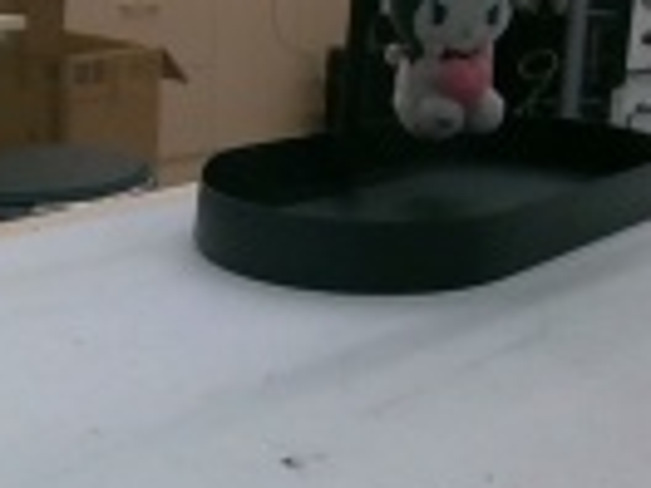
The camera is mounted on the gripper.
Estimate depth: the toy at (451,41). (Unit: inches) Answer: The toy at (451,41) sits about 21.8 in away.
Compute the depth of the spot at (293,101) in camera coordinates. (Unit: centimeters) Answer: The camera is 355.3 cm from the spot at (293,101).
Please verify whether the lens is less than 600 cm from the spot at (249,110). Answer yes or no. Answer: Yes
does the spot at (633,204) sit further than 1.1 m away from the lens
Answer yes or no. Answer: No
